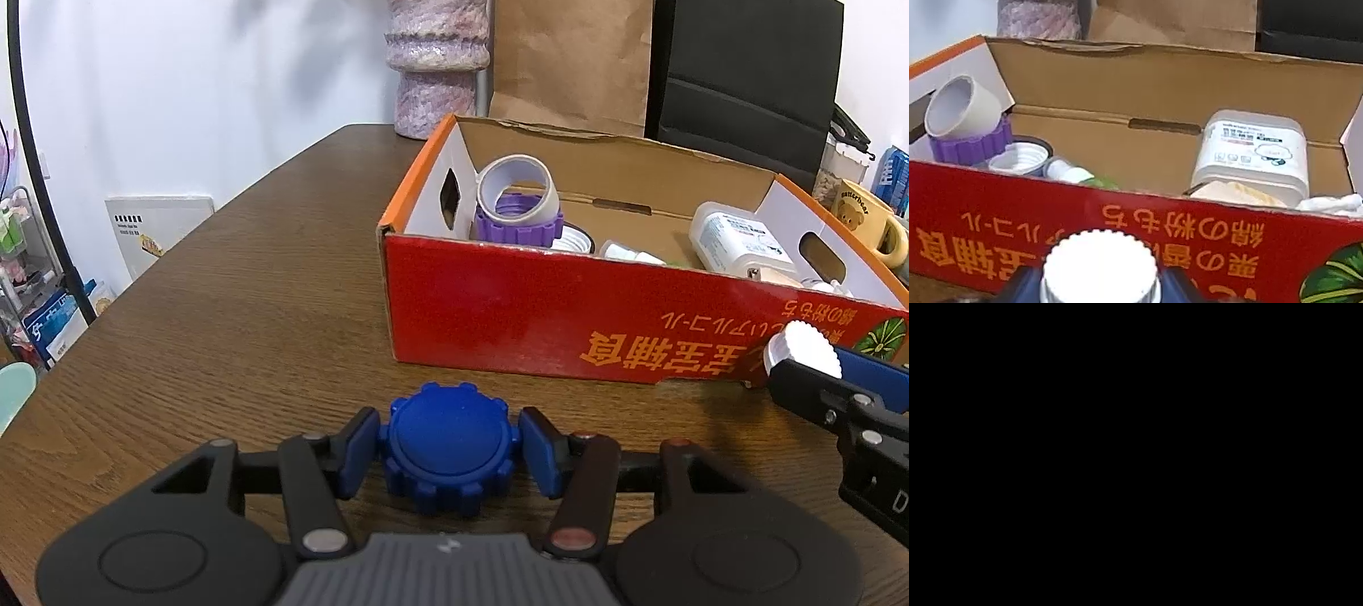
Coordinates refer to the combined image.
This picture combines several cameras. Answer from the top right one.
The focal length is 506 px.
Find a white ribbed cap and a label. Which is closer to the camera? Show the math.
White ribbed cap: pixel (1098, 289), depth: about 14.4 cm
Label: pixel (1253, 155), depth: about 27.2 cm
Comparison: 14.4 < 27.2
Answer: white ribbed cap
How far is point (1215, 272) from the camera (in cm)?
18.9
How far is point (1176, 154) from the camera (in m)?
0.378
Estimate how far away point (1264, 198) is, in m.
0.237
